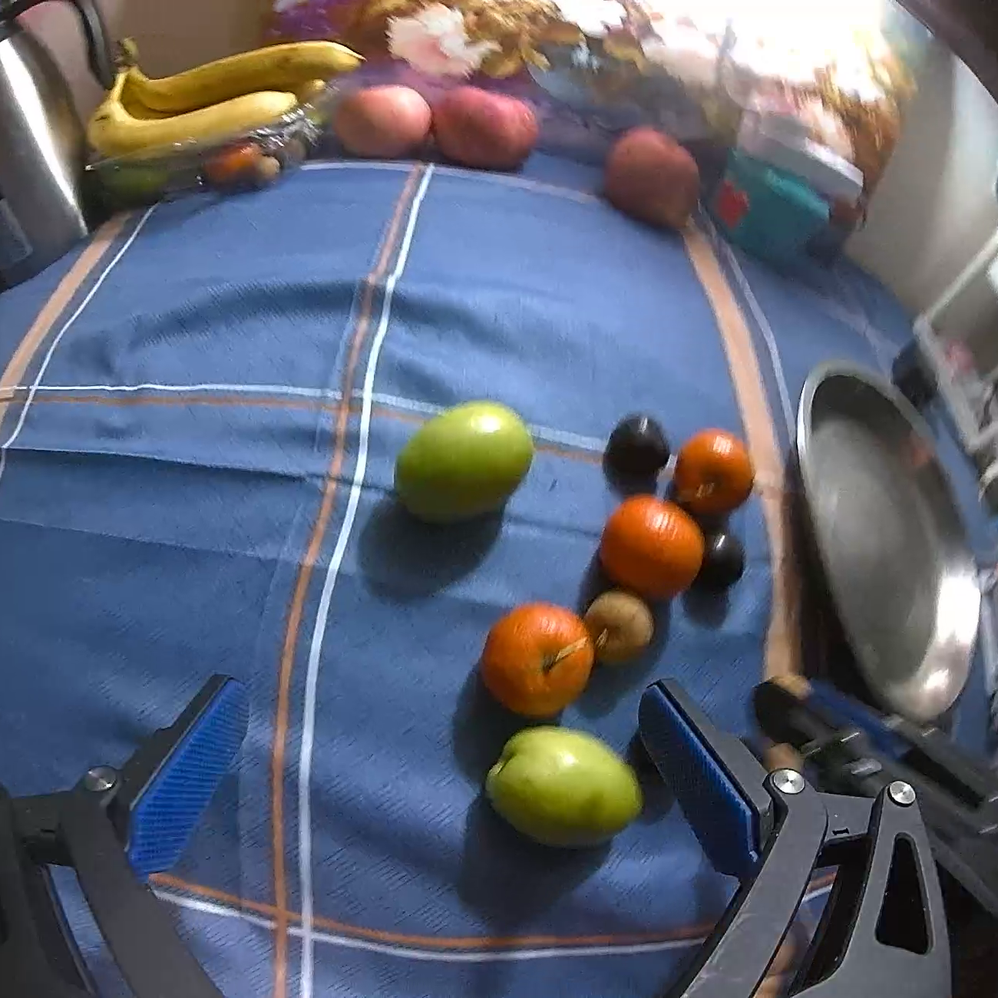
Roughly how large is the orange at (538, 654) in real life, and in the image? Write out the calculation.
Actual size ≈ 3.6 cm
Opposite edges: (519, 713), (555, 606)
Size in pixels = √((555 - 519)² + (713 - 606)²) = 113 px
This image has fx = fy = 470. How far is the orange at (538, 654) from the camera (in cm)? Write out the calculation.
Distance = focal length × actual size / size in pixels = 470 × 3.6 / 113 = 15.0 cm
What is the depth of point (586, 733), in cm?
15.8
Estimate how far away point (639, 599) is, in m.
0.158
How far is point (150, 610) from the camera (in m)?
0.157
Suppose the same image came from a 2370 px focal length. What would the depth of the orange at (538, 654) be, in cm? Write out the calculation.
Distance = focal length × actual size / size in pixels = 2370 × 3.6 / 113 = 75.5 cm
